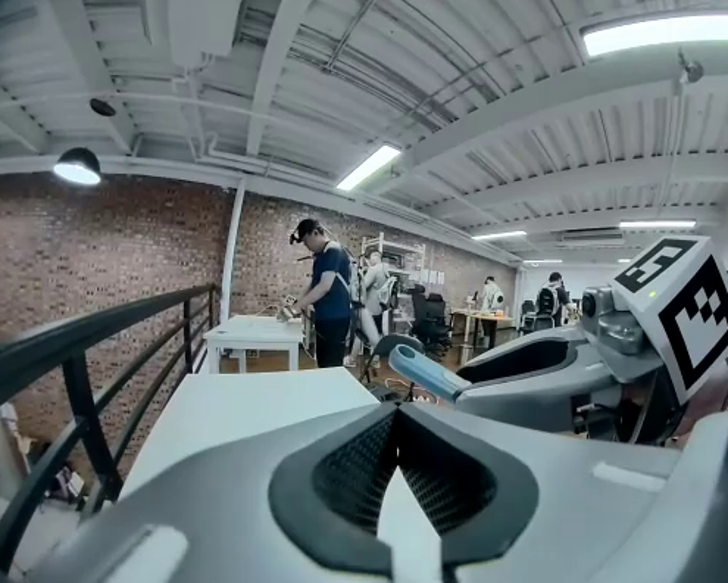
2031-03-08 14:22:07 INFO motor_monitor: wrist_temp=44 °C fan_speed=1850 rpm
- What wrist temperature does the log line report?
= 44 °C
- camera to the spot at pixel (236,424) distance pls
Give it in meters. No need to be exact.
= 0.5
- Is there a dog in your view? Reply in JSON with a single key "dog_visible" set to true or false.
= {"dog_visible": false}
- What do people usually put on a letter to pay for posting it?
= A postage stamp
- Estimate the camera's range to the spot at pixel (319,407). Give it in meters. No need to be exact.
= 0.6
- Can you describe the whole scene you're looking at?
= I'm in a large indoor workspace with brick walls, a white ceiling with exposed beams, and bright overhead lights. Several people are standing at tables in the background, and a black metal railing runs along the left. Close to me are grey gripper parts with black pads, a white table, and a white block with black square markings.
